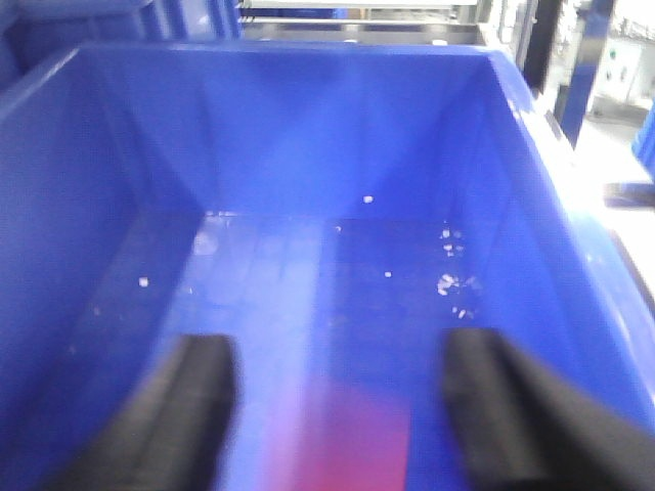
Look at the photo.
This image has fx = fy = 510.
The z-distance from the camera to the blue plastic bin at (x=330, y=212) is 0.492 meters.
